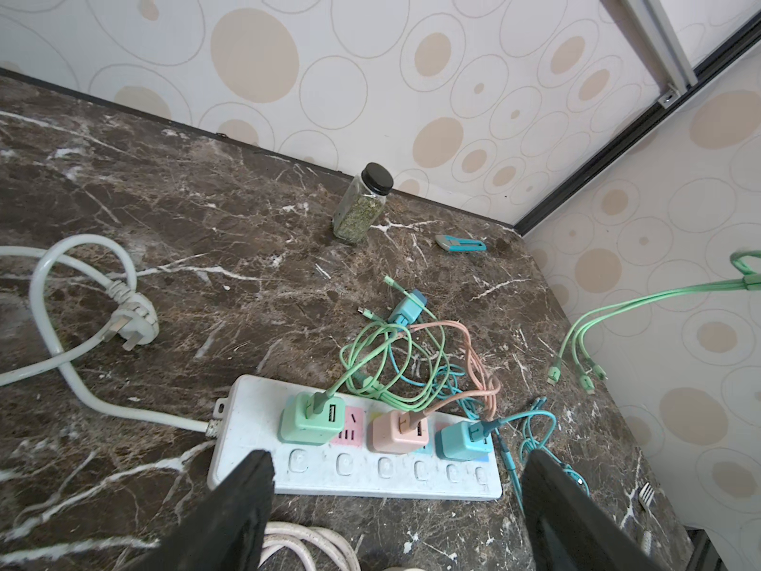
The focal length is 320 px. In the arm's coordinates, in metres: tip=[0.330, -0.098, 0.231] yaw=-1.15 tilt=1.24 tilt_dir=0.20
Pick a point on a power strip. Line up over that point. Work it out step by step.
Power strip: at (389, 477)
Spot straight below the gripper: (232, 537)
Error right in the image ≈ 0.119 m
Error up in the image ≈ 0.044 m
Image right, in the arm's axes = (cos(yaw), sin(yaw)) = (cos(-1.15), sin(-1.15)) = (0.408, -0.913)
Image up, in the arm's axes = (-sin(yaw), cos(yaw)) = (0.913, 0.408)
Move = error right × image right + error up × image up = 0.119 × (0.408, -0.913) + 0.044 × (0.913, 0.408) = (0.089, -0.091) m
New position = tip + move = (0.330, -0.098) + (0.089, -0.091) = (0.419, -0.189) m
Distance to move = √(0.089² + (-0.091)²) = 0.127 m
Lined up already (within 0.02 m)? 0.127 ≥ 0.02, so no
